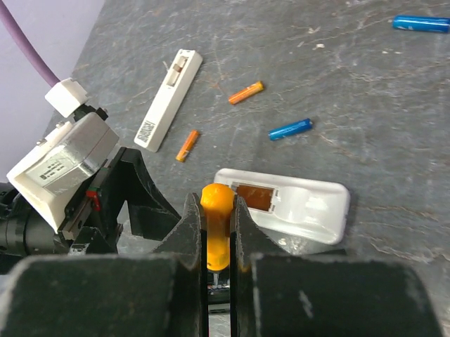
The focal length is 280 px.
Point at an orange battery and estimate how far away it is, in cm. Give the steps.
Location: (255, 88)
Endpoints: (229, 101), (262, 84)
Apparent size = sqrt((262 - 229)^2 + (101 - 84)^2) = 37 px
True size ≈ 4.3 cm
Depth = focal length * true size / apparent size = 280 * 4.3 / 37 = 32.5 cm
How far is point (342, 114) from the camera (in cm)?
24.9
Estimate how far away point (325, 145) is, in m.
0.248
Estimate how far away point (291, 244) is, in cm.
23.9
